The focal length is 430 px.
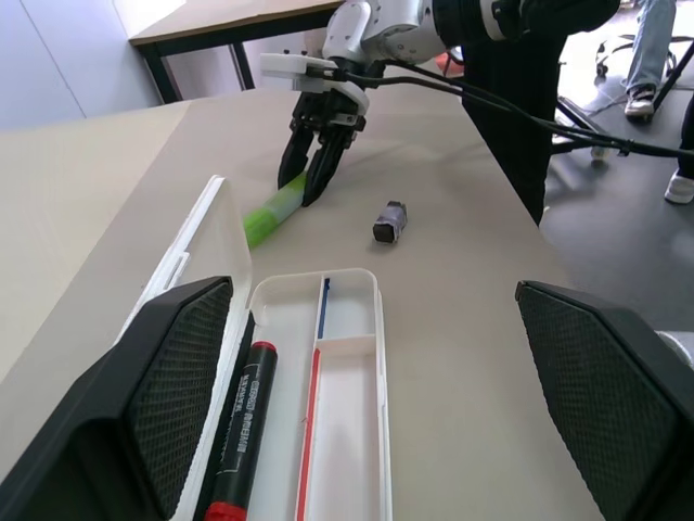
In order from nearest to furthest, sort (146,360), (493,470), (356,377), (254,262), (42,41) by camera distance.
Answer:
(146,360) < (493,470) < (356,377) < (254,262) < (42,41)

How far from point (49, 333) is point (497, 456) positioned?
1.082 ft

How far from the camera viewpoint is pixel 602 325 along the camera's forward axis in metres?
0.071

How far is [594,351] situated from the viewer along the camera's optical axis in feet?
0.238

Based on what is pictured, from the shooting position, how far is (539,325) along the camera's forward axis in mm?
94

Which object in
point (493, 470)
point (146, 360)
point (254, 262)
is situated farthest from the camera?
point (254, 262)

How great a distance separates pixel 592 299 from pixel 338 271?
23.2 cm

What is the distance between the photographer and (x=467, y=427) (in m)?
0.215

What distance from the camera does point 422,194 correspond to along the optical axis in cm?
39.0

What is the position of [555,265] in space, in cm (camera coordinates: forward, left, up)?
(29.4, -14.6, -0.2)

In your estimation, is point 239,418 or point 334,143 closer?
point 239,418

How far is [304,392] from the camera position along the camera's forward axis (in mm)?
250

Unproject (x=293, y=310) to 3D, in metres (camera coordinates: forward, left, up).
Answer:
(0.301, 0.036, -0.034)

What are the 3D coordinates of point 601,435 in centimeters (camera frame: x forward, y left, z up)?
(7.1, -4.3, -2.9)

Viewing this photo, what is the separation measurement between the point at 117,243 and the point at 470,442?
368 millimetres

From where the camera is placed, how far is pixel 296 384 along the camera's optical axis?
25.5 cm

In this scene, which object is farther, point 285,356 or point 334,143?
point 334,143

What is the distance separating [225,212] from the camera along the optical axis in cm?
24.7

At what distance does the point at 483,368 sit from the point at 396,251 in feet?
0.401

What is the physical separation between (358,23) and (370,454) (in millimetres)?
350

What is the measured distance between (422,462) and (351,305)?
0.381 feet

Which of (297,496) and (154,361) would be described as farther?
(297,496)

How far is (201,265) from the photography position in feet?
0.705
